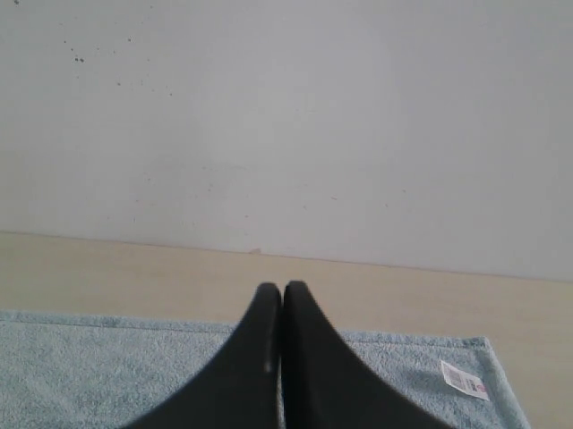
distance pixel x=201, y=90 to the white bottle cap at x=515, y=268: not found
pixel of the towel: x=89, y=366
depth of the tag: 43.6 centimetres
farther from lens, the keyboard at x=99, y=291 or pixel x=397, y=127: not in view
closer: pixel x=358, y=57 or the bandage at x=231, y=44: bandage not visible
